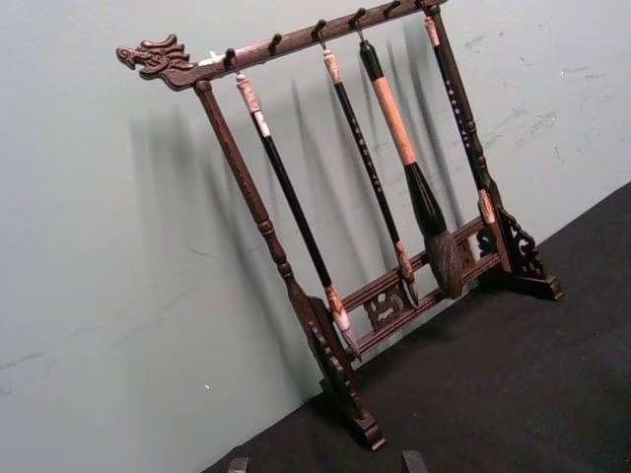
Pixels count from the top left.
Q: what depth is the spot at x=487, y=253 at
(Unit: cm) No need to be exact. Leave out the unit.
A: 51
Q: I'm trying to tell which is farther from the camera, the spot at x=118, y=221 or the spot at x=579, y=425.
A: spot at x=118, y=221
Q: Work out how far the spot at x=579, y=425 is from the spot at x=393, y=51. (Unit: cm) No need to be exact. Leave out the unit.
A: 47
